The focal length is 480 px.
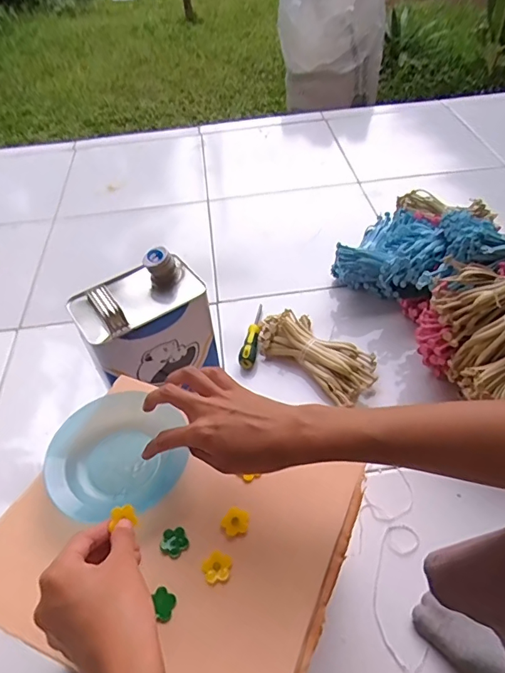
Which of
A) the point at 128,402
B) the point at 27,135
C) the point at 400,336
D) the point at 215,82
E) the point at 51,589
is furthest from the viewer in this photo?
the point at 215,82

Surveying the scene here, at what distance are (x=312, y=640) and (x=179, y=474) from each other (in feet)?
0.548

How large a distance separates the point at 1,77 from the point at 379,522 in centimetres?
271.3

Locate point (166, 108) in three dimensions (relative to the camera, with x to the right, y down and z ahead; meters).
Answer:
(-0.376, -0.994, 2.076)

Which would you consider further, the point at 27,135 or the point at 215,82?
the point at 215,82

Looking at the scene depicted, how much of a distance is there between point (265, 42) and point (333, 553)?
275.1cm

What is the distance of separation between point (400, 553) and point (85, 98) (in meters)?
2.329

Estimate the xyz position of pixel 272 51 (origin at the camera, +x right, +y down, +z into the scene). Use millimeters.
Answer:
(101, -1462, 2436)

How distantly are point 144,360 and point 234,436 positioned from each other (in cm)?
29.2

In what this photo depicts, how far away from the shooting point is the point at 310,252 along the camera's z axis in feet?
4.107

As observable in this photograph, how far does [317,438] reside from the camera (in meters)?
0.351

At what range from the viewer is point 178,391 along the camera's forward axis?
399 mm

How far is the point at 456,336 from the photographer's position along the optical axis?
0.687 meters

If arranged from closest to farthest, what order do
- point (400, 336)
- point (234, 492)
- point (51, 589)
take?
point (51, 589) → point (234, 492) → point (400, 336)

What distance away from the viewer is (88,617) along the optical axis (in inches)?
10.41

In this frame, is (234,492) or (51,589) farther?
(234,492)

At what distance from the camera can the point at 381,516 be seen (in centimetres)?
64.1

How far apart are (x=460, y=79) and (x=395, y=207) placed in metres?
1.233

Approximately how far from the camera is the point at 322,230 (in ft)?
3.870

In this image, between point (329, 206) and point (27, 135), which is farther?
point (27, 135)

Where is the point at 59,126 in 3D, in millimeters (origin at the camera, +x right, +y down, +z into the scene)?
(-813, -882, 2002)

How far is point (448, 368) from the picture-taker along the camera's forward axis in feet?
2.333

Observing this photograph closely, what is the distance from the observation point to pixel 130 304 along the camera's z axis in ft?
1.977
